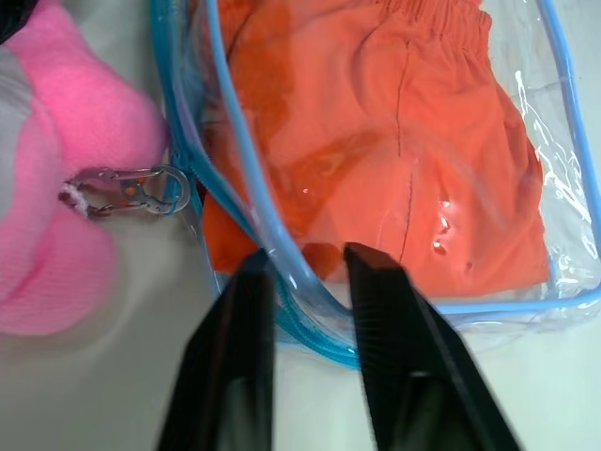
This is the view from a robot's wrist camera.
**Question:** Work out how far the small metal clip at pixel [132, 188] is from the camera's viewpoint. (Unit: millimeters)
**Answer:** About 114 mm

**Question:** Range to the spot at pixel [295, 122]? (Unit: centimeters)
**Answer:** About 12 cm

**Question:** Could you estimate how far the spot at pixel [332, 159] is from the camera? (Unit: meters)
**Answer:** About 0.12 m

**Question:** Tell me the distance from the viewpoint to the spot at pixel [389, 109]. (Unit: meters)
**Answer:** About 0.14 m

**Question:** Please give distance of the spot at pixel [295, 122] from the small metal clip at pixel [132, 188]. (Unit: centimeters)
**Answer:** About 5 cm

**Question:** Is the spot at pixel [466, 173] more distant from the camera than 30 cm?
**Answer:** Nope

